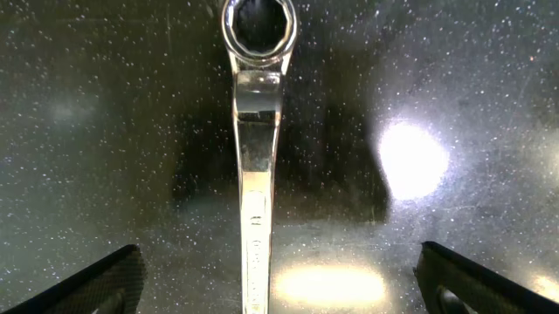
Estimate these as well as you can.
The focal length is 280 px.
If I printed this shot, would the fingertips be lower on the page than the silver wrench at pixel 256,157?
yes
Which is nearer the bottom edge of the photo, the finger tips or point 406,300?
point 406,300
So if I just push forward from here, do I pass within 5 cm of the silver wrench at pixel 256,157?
yes
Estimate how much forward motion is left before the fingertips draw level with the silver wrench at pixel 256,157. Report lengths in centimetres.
1.5
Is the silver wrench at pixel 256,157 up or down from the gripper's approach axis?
up
